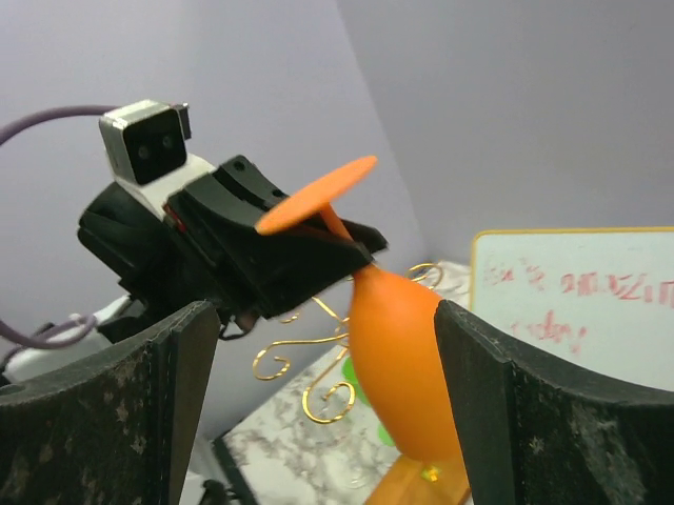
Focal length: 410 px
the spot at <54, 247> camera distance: 687 millimetres
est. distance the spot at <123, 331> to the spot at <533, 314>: 581 millimetres
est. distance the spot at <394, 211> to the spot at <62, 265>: 744 millimetres
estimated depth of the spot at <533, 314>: 656 millimetres
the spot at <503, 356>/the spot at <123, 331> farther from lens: the spot at <123, 331>
